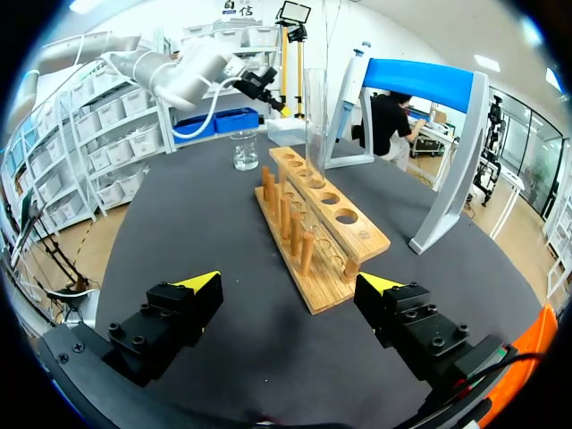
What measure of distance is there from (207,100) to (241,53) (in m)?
0.76

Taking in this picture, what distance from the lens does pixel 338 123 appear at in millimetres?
347

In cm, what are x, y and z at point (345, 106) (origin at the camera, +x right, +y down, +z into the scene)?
(10.8, -19.8, 31.7)

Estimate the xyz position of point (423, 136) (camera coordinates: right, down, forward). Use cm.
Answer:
(228.0, -123.7, 246.0)

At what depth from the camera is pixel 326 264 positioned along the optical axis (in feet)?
0.68

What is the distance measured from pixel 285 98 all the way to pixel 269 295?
179.1 cm

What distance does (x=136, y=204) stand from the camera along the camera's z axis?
1.096ft

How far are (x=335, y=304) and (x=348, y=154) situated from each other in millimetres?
444

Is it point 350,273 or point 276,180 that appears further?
point 276,180

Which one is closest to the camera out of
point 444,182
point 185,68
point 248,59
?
point 444,182

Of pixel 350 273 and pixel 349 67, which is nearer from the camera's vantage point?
pixel 350 273

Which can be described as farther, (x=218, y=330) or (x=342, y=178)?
(x=342, y=178)

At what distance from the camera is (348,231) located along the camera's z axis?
150 millimetres

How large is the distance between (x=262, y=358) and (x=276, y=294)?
0.07 m

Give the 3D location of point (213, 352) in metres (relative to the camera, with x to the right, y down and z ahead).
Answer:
(-0.075, 0.140, 0.133)

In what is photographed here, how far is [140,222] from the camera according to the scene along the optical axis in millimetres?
286

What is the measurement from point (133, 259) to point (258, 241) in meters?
0.21

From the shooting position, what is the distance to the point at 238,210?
1.023 feet

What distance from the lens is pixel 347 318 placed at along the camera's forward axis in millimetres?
164

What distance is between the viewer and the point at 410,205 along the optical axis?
0.32 metres

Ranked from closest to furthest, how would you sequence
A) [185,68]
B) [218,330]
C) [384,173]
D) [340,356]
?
[340,356] < [218,330] < [185,68] < [384,173]

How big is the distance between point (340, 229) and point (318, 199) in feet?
0.15

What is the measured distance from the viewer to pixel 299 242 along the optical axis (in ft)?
0.72
